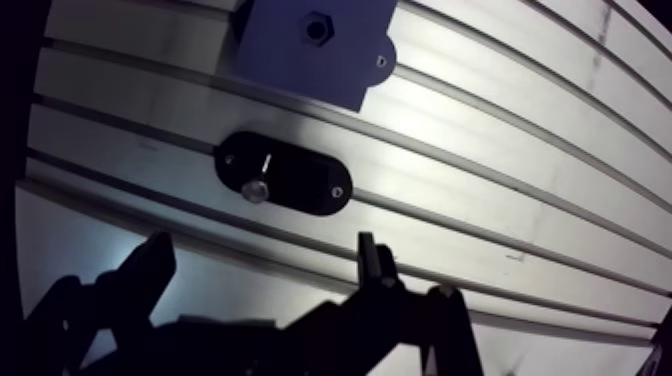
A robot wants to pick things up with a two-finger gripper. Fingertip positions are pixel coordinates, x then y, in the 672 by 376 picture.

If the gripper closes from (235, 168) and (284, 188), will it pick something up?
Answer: Yes

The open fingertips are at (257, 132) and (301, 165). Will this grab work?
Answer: No

